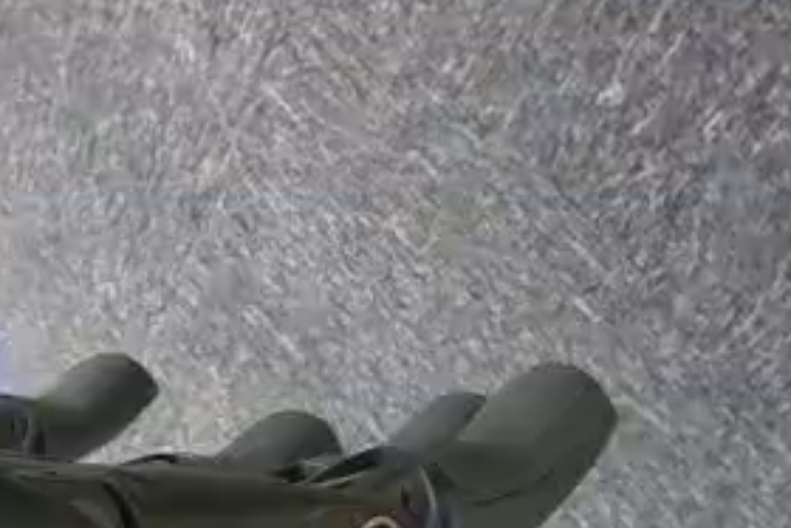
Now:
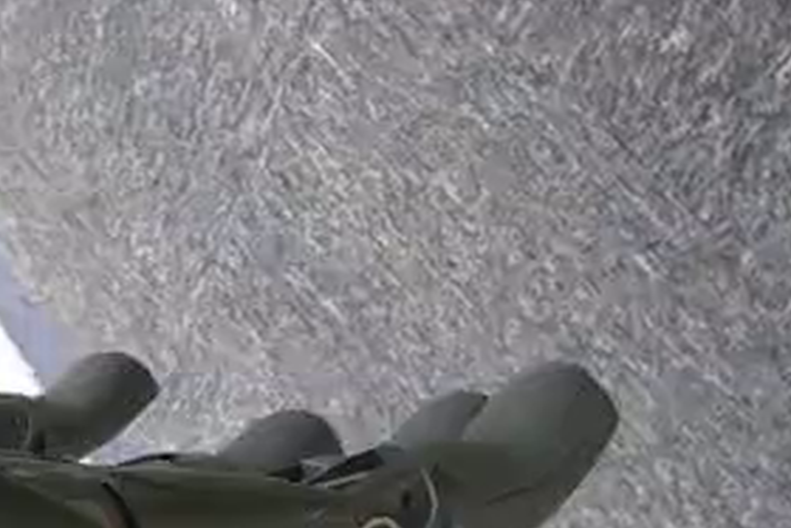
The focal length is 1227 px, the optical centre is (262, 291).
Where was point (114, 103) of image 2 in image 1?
[77, 142]
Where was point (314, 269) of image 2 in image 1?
[271, 307]
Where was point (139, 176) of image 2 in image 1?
[101, 214]
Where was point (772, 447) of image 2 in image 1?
[706, 483]
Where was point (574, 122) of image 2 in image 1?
[517, 170]
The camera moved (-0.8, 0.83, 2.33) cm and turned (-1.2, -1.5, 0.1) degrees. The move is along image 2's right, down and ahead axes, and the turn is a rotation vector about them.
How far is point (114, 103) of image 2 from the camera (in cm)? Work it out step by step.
Same point in image 1: (77, 142)
Lens distortion: small
Without the rotation = (77, 142) rotated by (1.2, 1.5, -0.1) degrees = (109, 117)
Shift in y = 117 - 103 = 14 px
Pixels from centre = 117 - 291 = -174 px
Depth = (focal length × move down - pixels from centre × move ahead) / shift = (1227 × 0.83 - (-174) × 2.33) / 14 = (1018.41 - (-405.42)) / 14 = 1423.83 / 14 = 101.7 cm
